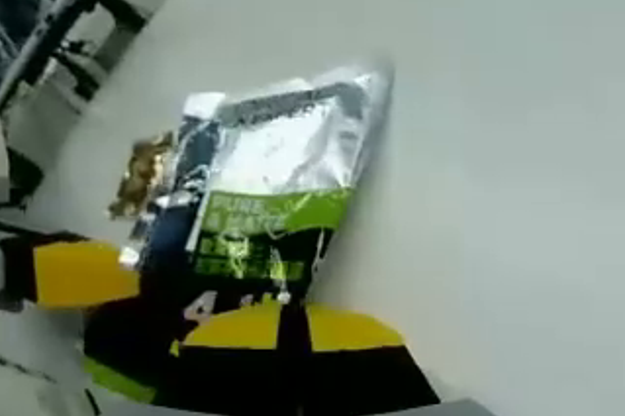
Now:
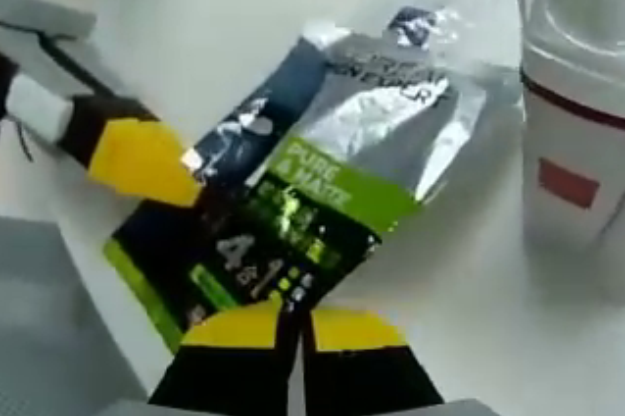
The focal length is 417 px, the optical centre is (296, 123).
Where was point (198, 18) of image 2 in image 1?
hidden
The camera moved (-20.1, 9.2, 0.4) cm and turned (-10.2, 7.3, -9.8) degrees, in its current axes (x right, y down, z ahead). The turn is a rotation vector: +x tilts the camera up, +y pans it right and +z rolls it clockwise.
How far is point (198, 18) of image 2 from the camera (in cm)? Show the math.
In image 1: hidden, so can't triangulate
Depth by eye ≈ 30.7 cm
